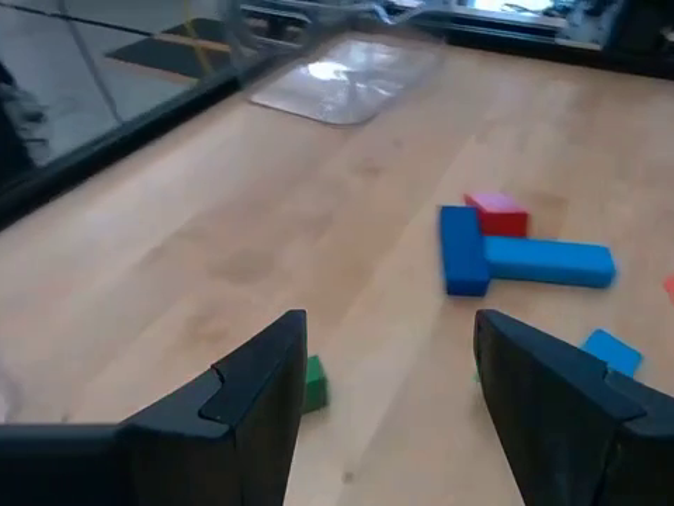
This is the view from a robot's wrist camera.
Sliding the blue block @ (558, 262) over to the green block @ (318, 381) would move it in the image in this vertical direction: down.
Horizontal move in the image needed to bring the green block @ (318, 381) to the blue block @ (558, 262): right.
